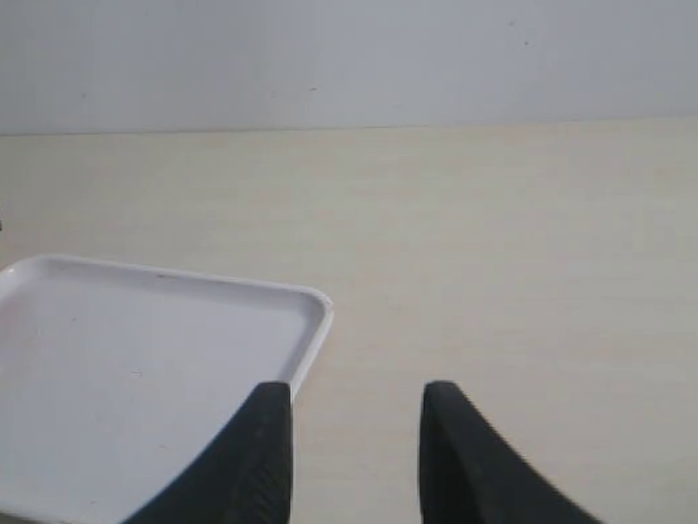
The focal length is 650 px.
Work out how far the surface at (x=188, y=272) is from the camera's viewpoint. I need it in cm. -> ~47.9cm
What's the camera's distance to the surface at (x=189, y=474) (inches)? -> ~3.4in
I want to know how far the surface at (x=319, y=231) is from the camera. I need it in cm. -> ~52.1cm
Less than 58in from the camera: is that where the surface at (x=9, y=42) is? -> yes
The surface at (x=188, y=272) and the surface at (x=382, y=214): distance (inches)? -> ~6.4in
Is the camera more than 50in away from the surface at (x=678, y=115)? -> no
